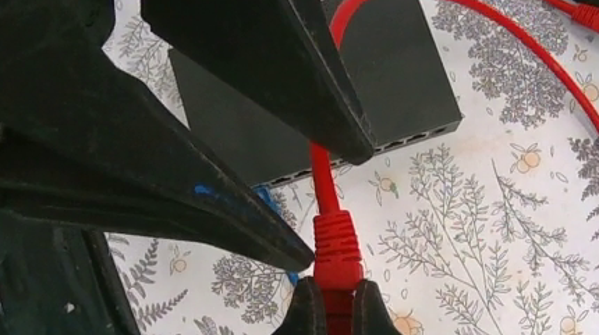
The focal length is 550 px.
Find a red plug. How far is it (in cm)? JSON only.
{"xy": [337, 264], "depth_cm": 14.7}
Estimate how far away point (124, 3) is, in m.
0.368
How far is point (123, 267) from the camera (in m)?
0.344
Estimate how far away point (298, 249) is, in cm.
14.1
